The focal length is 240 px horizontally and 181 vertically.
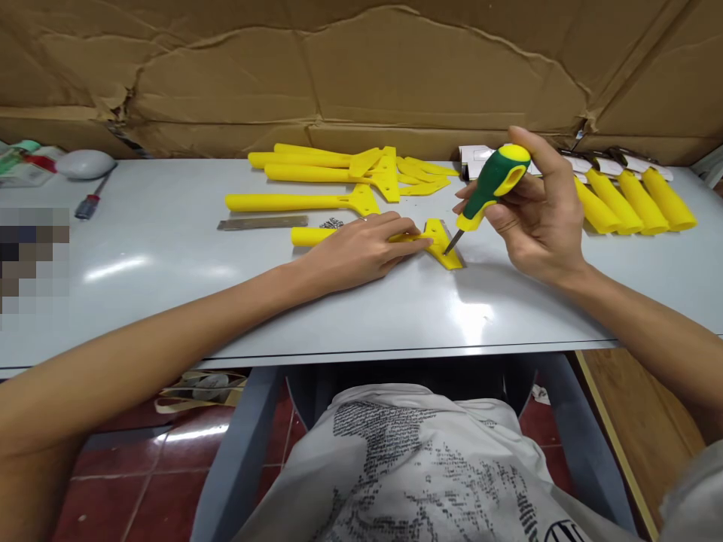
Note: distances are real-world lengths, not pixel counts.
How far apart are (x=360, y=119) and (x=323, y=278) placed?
326mm

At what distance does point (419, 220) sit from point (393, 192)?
0.231 ft

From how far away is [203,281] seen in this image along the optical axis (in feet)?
1.06

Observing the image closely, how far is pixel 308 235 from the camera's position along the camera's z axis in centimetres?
28.0

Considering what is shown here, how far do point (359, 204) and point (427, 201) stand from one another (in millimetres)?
96

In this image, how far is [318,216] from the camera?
34.5 centimetres

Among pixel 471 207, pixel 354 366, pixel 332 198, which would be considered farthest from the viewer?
pixel 354 366

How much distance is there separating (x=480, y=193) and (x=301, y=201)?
24.3cm

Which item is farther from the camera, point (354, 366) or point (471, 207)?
point (354, 366)

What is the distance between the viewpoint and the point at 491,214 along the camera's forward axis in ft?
0.58

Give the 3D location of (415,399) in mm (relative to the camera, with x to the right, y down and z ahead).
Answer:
(85, 269, 374)

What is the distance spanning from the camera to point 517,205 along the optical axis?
0.615ft

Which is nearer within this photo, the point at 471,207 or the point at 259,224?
the point at 471,207

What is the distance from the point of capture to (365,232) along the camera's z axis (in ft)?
0.73

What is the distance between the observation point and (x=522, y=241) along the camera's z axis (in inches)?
6.41

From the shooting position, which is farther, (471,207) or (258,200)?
(258,200)

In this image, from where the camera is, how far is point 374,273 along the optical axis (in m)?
0.24

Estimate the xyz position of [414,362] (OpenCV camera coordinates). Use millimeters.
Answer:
(104, 238, 461)

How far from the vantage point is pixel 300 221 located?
0.34m

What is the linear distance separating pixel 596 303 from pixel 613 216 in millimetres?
188

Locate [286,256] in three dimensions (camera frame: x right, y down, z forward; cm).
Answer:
(-8.7, -2.3, 32.1)

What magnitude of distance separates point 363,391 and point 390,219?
15.93 inches

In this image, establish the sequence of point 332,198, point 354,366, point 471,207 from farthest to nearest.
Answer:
point 354,366 → point 332,198 → point 471,207
